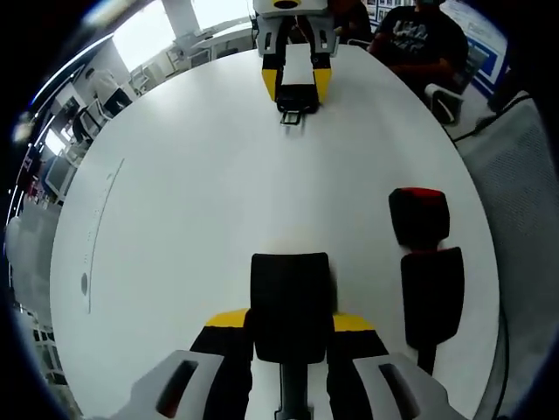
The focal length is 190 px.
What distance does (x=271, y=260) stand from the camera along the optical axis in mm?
111

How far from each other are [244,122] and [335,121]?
112mm

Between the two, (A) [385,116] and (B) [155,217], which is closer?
(B) [155,217]

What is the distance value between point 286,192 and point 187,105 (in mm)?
273

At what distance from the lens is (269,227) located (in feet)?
0.496

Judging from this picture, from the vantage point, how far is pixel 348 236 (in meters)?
0.142

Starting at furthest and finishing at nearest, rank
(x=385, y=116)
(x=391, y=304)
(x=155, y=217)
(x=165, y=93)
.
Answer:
(x=165, y=93) → (x=385, y=116) → (x=155, y=217) → (x=391, y=304)

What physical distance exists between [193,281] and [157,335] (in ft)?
0.251

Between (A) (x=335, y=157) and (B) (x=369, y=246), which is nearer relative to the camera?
(B) (x=369, y=246)

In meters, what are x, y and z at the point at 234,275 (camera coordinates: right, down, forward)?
(-0.042, 0.041, 0.140)

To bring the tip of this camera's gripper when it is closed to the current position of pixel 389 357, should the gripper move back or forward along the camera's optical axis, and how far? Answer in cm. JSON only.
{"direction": "back", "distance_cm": 6.5}

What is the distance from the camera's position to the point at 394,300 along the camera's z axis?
4.70 inches

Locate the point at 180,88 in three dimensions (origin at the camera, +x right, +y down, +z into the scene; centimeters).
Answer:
(-25.4, -31.9, 29.8)

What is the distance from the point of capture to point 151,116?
10.47 inches

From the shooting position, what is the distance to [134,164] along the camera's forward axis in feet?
0.692

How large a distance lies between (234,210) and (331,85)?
0.797 ft

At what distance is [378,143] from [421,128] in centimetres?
9.6

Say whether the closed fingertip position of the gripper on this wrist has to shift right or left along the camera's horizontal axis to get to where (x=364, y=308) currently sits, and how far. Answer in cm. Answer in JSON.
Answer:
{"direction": "right", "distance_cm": 5.5}

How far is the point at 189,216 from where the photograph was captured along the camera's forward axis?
0.534ft

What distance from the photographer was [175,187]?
178 millimetres

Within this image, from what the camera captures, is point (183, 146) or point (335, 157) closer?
point (335, 157)

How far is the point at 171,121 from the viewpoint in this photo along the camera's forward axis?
0.776 ft

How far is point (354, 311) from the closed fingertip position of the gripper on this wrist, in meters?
0.047

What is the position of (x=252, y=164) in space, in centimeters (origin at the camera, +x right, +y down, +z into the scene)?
(-3.4, -5.8, 17.6)

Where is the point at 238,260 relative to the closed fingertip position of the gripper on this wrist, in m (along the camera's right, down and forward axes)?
(-0.042, -0.029, 0.028)

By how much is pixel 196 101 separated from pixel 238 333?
1.137ft

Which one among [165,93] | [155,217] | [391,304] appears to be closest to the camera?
[391,304]
